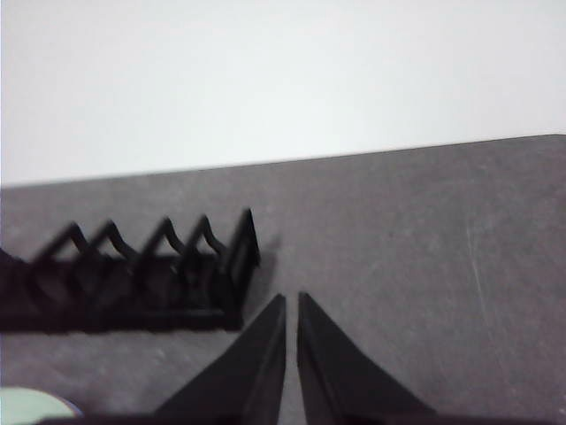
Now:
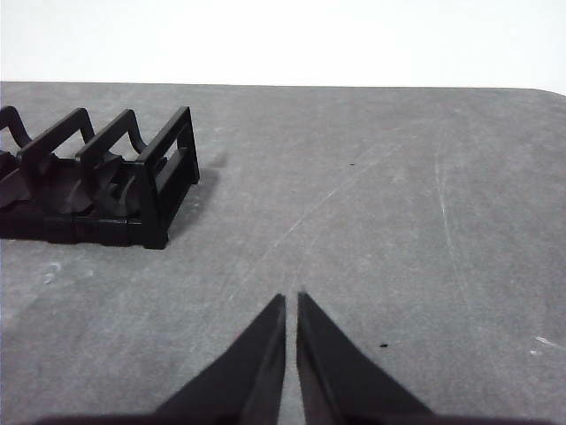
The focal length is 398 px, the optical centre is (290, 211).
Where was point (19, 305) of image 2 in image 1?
[138, 390]
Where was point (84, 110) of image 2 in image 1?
[168, 220]
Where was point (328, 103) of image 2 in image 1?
[362, 171]
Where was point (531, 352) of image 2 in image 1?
[560, 411]
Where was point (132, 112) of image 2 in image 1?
[205, 217]
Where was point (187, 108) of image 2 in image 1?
[248, 210]
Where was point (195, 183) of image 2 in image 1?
[258, 266]
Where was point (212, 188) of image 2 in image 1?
[272, 269]
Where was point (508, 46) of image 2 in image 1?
[525, 100]
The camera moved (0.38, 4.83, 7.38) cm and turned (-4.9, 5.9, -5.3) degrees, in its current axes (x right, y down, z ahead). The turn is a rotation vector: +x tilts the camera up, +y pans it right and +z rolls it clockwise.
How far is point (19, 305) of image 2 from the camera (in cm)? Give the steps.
In image 1: (138, 390)
Lens distortion: small
Corrected for the turn = (138, 390) rotated by (4.9, -5.9, 5.3) degrees = (80, 341)
Disparity in x = 80 - 19 = 61 px
Pixels from centre = 80 - 290 = -210 px
Depth = (focal length * move right - pixels from centre * move ahead) / disparity = (398 * 0.38 - (-210) * 7.38) / 61 = (151.24 - (-1549.8)) / 61 = 1701.04 / 61 = 27.9 cm
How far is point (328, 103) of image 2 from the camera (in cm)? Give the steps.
In image 1: (362, 171)
Lens distortion: small
Corrected for the turn = (362, 171) rotated by (4.9, -5.9, 5.3) degrees = (326, 142)
Disparity in y = 142 - 103 = 39 px
Pixels from centre = 142 - 211 = -69 px
Depth = (focal length * move down - pixels from centre * move ahead) / disparity = (398 * 4.83 - (-69) * 7.38) / 39 = (1922.34 - (-509.22)) / 39 = 2431.56 / 39 = 62.3 cm
